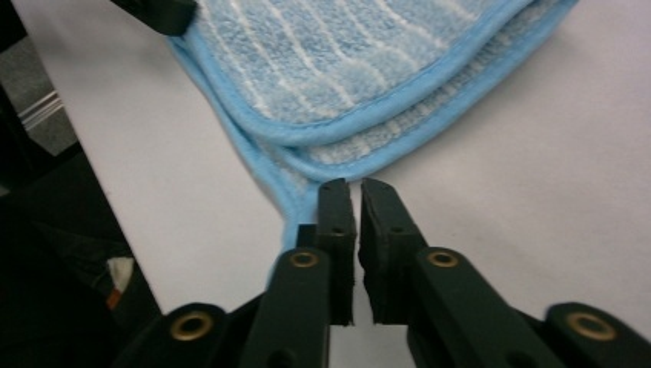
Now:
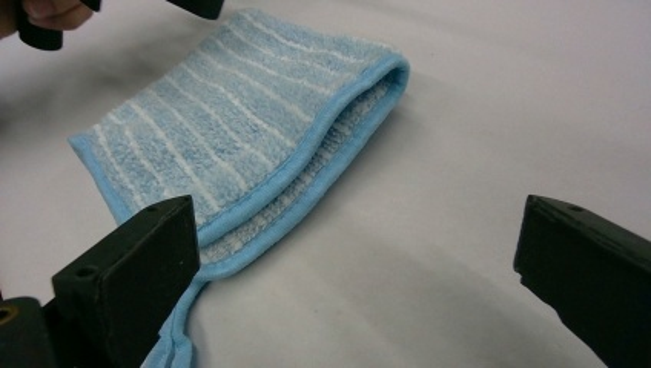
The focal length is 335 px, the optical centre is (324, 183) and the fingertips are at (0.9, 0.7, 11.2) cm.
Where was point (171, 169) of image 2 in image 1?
[288, 58]
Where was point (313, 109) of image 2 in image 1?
[480, 6]
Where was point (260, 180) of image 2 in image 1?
[402, 79]
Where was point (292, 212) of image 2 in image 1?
[428, 124]
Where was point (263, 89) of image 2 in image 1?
out of view
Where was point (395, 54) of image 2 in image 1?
out of view
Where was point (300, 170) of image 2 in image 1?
[450, 77]
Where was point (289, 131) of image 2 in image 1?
[440, 29]
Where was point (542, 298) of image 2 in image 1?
out of view
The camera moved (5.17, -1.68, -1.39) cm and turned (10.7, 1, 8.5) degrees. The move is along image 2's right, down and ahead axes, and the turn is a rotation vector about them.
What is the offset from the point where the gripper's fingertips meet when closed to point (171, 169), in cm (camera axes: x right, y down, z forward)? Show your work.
In image 1: (288, 58)
Lens distortion: small
Corrected for the turn = (288, 58) rotated by (-10.7, -1, -8.5) degrees = (271, 132)
Parallax in x = 271 − 171 = 100 px
Pixels from centre = 271 − 324 = -53 px
Depth = (focal length × move right − pixels from centre × move ahead) ÷ parallax = (335 × 5.17 − (-53) × (-1.39)) ÷ 100 = (1731.95 − 73.67) ÷ 100 = 1658.28 ÷ 100 = 16.6 cm
Right of the camera = (x − centre x) × depth ÷ focal length = (171 − 324) × 16.6 ÷ 335 = -7.6 cm
Down from the camera = (y − centre y) × depth ÷ focal length = (169 − 183) × 16.6 ÷ 335 = -0.7 cm
Offset = (right, down, depth) − fingertips = (-7.6, -0.7, 16.6) − (0.9, 0.7, 11.2) = (-8.5, -1.4, 5.4) cm
Between the fingers? no
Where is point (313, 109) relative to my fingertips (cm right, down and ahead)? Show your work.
In image 1: (480, 6)
Lens distortion: small
Corrected for the turn = (480, 6) rotated by (-10.7, -1, -8.5) degrees = (440, 62)
Parallax in x = 440 − 313 = 127 px
Pixels from centre = 440 − 324 = 116 px
Depth = (focal length × move right − pixels from centre × move ahead) ÷ parallax = (335 × 5.17 − 116 × (-1.39)) ÷ 127 = (1731.95 − (-161.24)) ÷ 127 = 1893.19 ÷ 127 = 14.9 cm
Right of the camera = (x − centre x) × depth ÷ focal length = (313 − 324) × 14.9 ÷ 335 = -0.5 cm
Down from the camera = (y − centre y) × depth ÷ focal length = (109 − 183) × 14.9 ÷ 335 = -3.3 cm
Offset = (right, down, depth) − fingertips = (-0.5, -3.3, 14.9) − (0.9, 0.7, 11.2) = (-1.4, -4.0, 3.7) cm
Between the fingers? no
